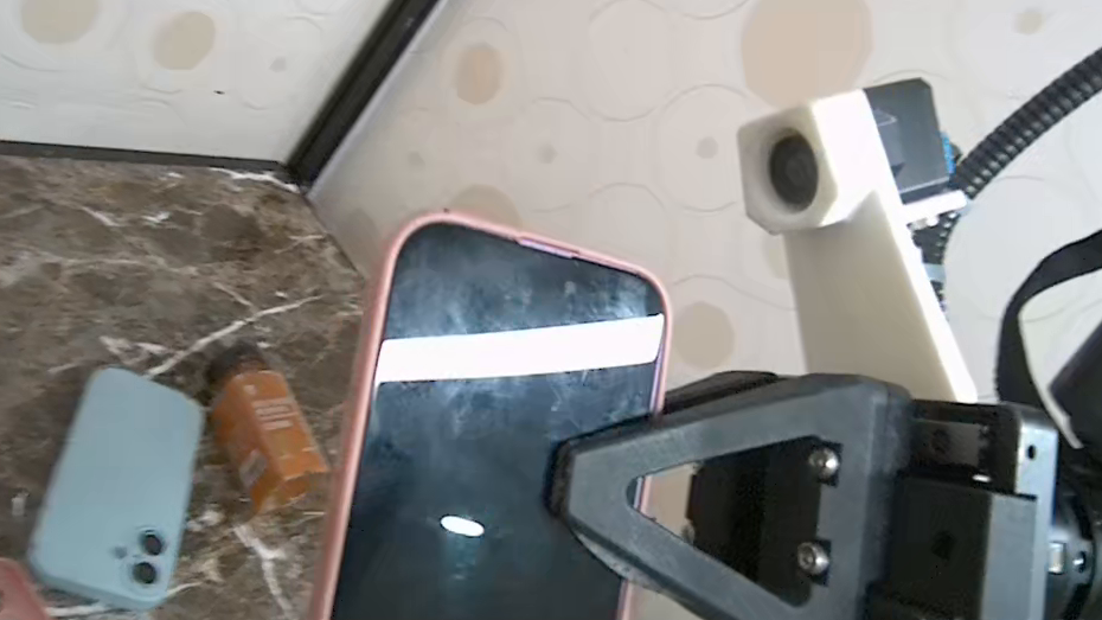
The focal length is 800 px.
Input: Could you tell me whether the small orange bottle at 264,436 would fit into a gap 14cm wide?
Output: yes
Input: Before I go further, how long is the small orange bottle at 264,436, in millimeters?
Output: 108mm
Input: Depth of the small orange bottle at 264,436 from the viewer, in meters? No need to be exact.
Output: 0.52m
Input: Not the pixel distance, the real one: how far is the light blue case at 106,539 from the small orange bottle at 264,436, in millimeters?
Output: 112mm
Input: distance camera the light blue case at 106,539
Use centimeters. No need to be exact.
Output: 44cm
